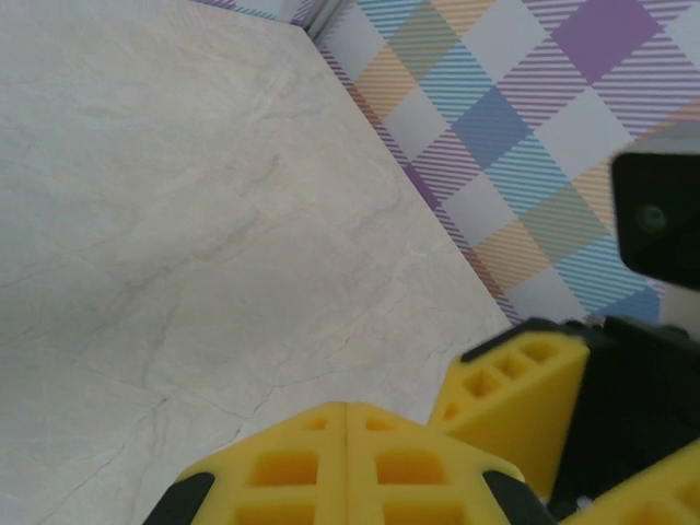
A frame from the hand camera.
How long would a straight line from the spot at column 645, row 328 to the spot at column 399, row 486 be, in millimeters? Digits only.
119

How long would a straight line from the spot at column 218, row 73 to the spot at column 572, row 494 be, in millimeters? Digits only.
508

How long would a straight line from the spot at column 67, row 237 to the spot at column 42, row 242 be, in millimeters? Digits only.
15

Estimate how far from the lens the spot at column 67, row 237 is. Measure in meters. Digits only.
0.289

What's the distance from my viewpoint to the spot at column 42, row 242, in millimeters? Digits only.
278

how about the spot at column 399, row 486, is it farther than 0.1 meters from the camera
No.

